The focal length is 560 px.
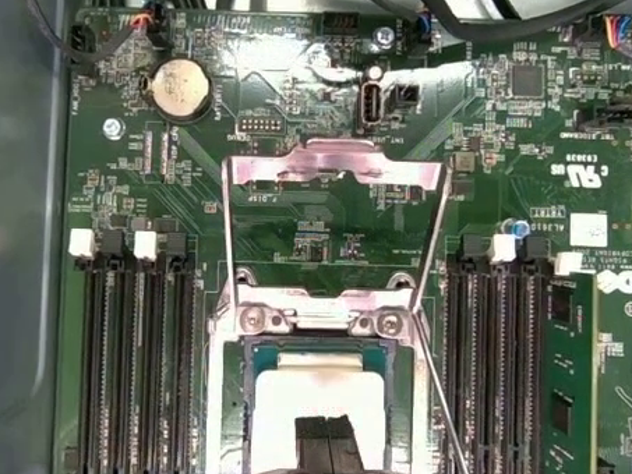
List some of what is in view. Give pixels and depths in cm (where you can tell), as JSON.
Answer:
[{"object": "hinged load plate", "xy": [338, 170]}, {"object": "coin battery", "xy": [182, 87], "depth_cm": 18.5}]

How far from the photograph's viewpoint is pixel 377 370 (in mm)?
189

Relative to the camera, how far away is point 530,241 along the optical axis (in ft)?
0.589

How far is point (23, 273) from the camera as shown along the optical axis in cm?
16.7

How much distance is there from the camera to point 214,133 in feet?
0.630

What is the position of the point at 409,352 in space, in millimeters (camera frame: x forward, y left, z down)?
(193, -32, 39)

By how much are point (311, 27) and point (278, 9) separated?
2.1cm

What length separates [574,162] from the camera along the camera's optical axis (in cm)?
19.9

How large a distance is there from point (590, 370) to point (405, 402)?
6.0 centimetres

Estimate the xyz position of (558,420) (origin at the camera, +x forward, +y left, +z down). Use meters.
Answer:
(0.182, -0.077, 0.059)

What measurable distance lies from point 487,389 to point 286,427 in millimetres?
70

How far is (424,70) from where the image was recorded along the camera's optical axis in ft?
0.645

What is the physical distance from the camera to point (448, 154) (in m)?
0.197

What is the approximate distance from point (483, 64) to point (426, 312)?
0.091 meters

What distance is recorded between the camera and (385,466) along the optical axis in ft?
0.627
